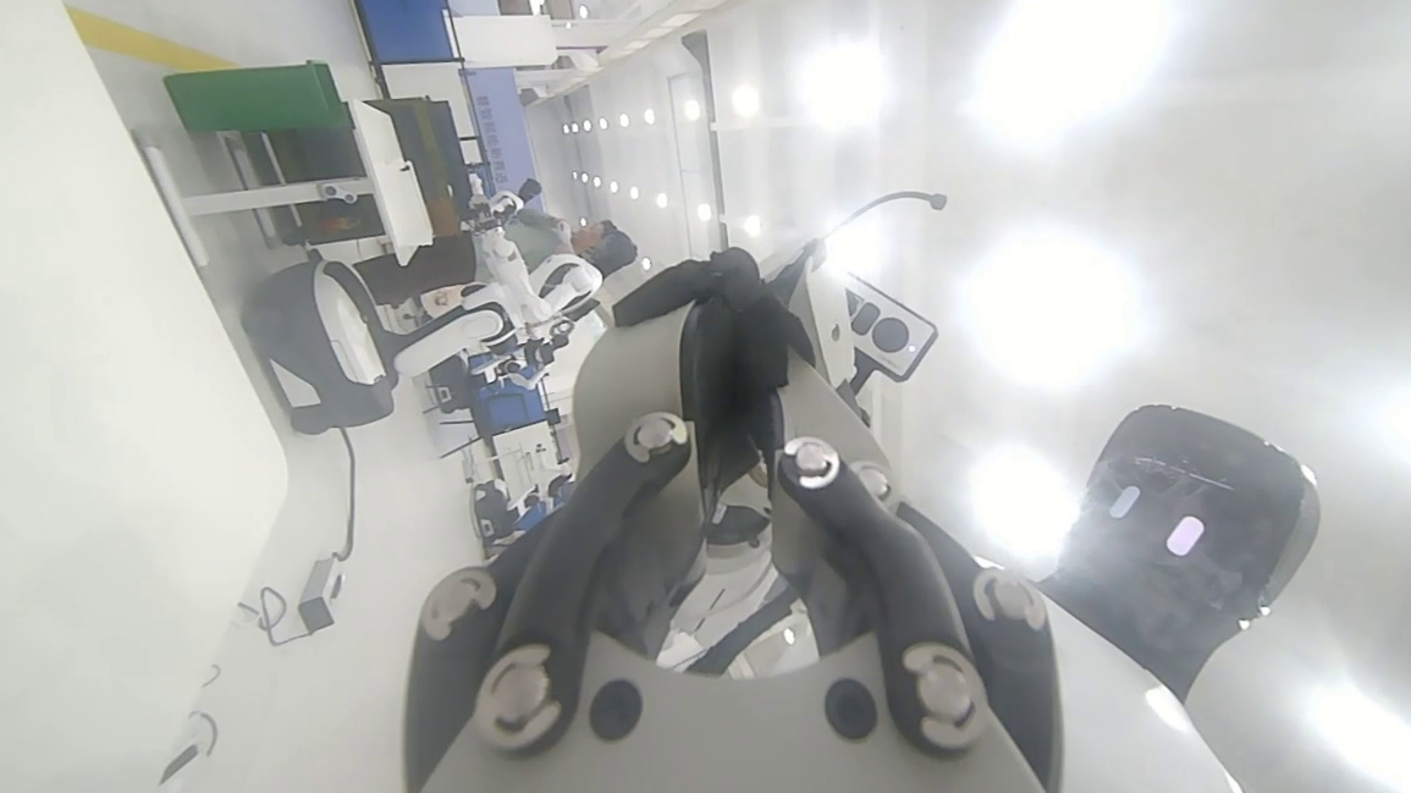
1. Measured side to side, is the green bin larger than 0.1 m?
Yes.
